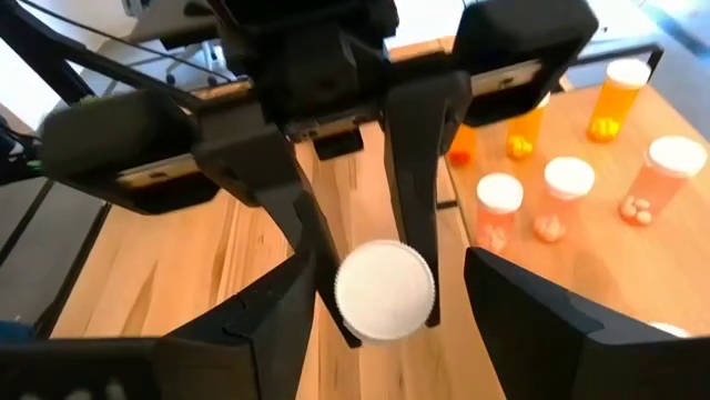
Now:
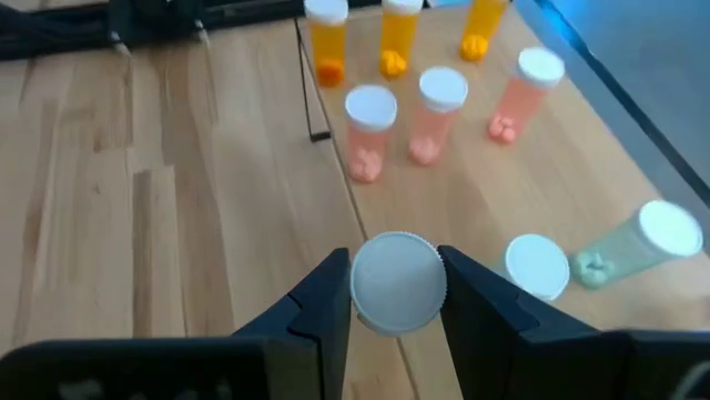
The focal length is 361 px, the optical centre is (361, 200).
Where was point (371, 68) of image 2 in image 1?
[498, 150]
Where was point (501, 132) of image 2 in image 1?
[635, 215]
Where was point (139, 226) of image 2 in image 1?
hidden
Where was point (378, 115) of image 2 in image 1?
[506, 200]
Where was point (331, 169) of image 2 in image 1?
[454, 235]
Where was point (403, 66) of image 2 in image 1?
[529, 149]
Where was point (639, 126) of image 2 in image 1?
out of view
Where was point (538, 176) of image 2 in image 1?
[682, 262]
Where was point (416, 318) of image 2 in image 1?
moved
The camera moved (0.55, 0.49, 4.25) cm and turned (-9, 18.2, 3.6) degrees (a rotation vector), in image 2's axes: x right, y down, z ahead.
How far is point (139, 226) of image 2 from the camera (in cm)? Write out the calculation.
Same point in image 1: hidden, so can't triangulate
Estimated depth ≈ 36.6 cm
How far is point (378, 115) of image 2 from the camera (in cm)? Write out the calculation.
Same point in image 1: (506, 200)
Lens distortion: small
Corrected for the turn = (506, 200) rotated by (9, -18.2, -3.6) degrees = (383, 139)
Disparity in y = 139 - 115 = 24 px
Pixels from centre = 139 - 200 = -61 px
Depth = (focal length × move down - pixels from centre × move ahead) / disparity = (361 × 0.49 - (-61) × 4.25) / 24 = (176.89 - (-259.25)) / 24 = 436.14 / 24 = 18.2 cm
